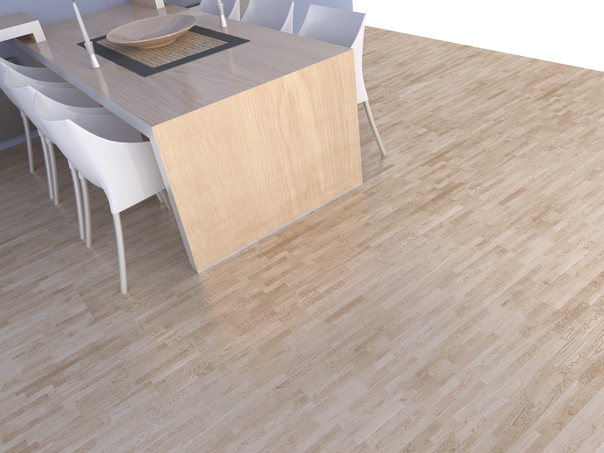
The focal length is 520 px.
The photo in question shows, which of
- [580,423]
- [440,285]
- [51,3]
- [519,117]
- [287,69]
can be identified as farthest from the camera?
[51,3]

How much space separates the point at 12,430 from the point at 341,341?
3.85ft

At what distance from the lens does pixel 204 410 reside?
1751mm

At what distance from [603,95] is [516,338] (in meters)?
2.20

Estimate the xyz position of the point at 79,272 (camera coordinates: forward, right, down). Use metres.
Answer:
(2.47, -1.05, 0.22)

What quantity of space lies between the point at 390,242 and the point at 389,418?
895mm

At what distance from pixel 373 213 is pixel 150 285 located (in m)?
1.09

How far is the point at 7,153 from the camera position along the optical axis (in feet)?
12.2

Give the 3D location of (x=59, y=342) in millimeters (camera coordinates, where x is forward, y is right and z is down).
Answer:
(2101, -972, 465)

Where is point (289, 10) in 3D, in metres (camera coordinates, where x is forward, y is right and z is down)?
(3.05, -0.07, -1.26)

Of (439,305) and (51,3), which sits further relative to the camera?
(51,3)

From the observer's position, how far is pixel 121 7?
12.5 ft

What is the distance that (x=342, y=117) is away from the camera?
8.20 feet

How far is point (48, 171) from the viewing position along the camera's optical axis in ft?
9.93

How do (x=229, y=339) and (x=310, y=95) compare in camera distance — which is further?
(x=310, y=95)

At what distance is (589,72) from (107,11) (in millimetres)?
3404

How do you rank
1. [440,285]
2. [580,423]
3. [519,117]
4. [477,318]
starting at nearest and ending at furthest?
[580,423], [477,318], [440,285], [519,117]

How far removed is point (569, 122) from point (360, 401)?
2.25 meters

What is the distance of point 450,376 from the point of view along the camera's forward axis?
1737 millimetres

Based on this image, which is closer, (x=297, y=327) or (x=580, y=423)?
(x=580, y=423)

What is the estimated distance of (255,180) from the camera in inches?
91.6

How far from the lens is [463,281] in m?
2.09

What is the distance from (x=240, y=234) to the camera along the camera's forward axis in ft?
7.87
